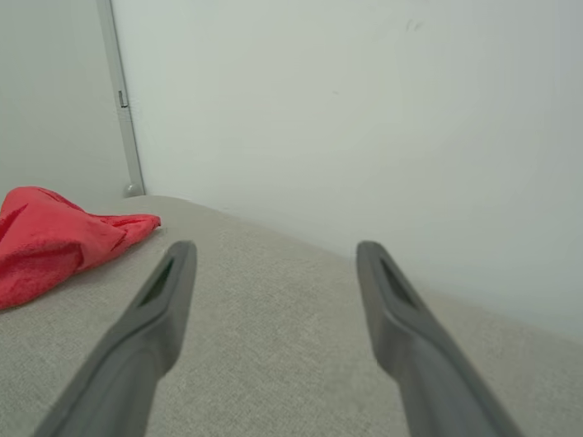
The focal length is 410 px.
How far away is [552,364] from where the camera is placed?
1.106 ft

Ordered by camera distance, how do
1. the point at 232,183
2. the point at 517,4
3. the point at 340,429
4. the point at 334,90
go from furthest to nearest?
the point at 232,183
the point at 334,90
the point at 517,4
the point at 340,429

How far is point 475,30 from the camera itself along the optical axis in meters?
0.480

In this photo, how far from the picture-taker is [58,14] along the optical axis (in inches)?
29.92

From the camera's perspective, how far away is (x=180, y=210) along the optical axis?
0.599m

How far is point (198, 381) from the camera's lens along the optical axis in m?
0.293

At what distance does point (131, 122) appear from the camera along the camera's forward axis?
37.37 inches

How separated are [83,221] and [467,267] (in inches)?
19.22

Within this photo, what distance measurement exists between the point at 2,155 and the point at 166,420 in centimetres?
72.5

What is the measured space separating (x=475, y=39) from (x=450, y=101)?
0.072 meters

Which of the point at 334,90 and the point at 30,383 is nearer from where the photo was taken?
the point at 30,383

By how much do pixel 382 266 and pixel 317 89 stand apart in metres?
0.569

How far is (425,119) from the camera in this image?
54.2 cm

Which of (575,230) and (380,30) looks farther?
(380,30)

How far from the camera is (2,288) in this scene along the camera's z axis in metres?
0.359

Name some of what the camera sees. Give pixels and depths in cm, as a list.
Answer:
- garment [28,251]: 36.2 cm

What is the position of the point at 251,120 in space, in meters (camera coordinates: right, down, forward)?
(-0.073, -0.176, 0.724)

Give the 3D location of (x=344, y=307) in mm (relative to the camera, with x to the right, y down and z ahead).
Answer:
(50, 84, 386)
